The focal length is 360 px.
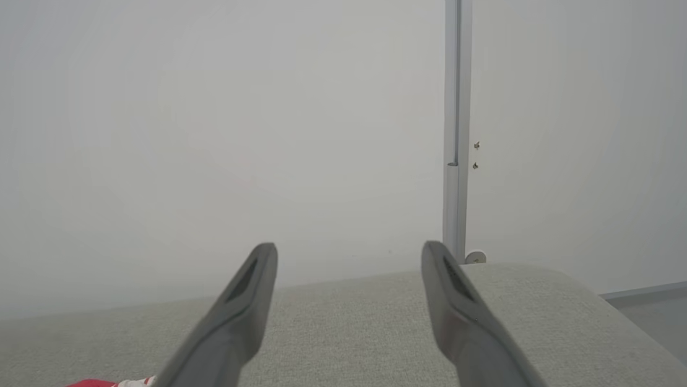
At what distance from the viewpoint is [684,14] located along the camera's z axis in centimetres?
62.1

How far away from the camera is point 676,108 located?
0.68 metres

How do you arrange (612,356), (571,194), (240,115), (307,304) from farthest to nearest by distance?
(571,194)
(240,115)
(307,304)
(612,356)

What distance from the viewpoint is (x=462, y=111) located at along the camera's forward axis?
24.11 inches

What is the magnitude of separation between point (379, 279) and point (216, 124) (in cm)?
33.3

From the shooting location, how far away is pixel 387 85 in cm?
56.7

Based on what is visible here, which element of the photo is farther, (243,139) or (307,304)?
(243,139)

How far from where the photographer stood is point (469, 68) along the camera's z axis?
0.59 metres

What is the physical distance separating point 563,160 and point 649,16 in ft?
0.94

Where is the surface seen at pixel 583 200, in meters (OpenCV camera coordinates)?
(0.484, 0.015, 0.719)

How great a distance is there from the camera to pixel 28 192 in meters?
0.53

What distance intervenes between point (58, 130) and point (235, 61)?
0.912 feet

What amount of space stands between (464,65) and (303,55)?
26.4 cm

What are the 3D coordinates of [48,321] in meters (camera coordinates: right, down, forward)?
(-0.378, 0.165, 0.447)

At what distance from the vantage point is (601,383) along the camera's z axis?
0.30 m

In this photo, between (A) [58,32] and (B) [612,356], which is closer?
(B) [612,356]

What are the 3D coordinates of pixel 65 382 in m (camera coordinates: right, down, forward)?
(-0.268, 0.182, 0.334)

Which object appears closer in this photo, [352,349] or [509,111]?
[352,349]

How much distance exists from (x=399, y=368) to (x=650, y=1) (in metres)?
0.75

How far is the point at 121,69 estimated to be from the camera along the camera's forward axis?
1.639ft

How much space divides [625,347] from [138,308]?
1.822ft

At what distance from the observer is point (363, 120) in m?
0.58

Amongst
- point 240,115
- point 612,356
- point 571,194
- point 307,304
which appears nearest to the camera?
point 612,356
